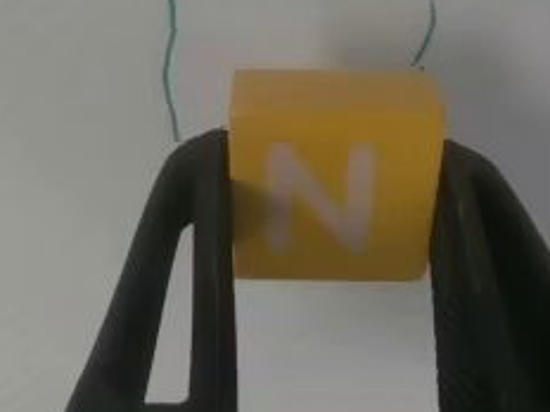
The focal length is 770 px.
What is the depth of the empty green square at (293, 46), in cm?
14.6
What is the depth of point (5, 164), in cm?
16.3
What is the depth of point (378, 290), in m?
0.178
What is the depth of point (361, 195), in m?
0.112
